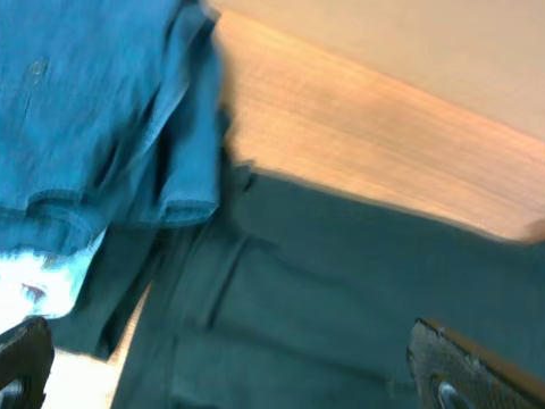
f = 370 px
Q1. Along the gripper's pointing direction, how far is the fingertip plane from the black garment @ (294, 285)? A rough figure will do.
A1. about 20 cm

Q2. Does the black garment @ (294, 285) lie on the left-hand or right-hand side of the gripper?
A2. right

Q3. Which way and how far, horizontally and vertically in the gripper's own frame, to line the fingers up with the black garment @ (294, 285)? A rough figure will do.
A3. right: 6 cm and down: 14 cm

